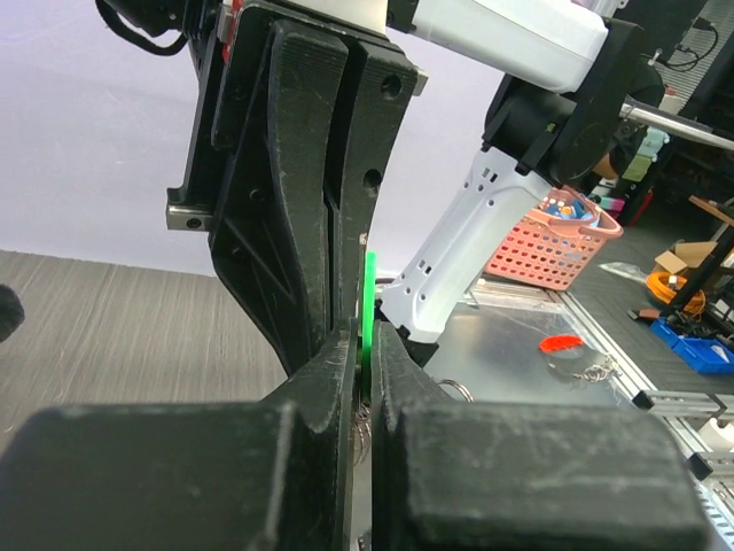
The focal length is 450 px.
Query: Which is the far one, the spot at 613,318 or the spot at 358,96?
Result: The spot at 613,318
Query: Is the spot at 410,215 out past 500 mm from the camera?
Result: Yep
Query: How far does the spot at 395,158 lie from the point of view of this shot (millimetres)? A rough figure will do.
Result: Around 706 mm
